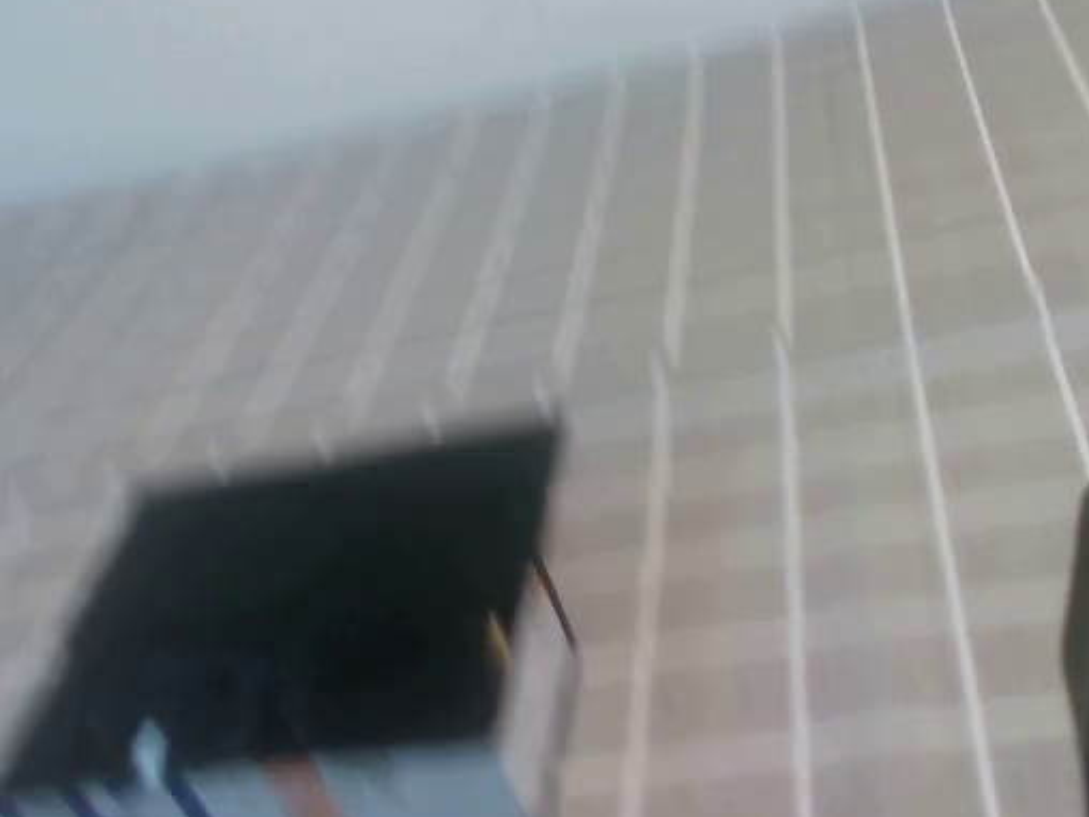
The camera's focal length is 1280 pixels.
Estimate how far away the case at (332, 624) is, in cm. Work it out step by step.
Real size ≈ 16.8 cm
Edge pixels: (71, 624), (569, 624)
Size in pixels = 569 − 71 = 498 px
Depth = focal length × real size / size in pixels = 1280 × 16.8 / 498 = 43.2 cm
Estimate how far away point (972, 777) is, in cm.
34.5
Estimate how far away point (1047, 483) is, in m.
0.429
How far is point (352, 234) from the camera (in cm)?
74.8
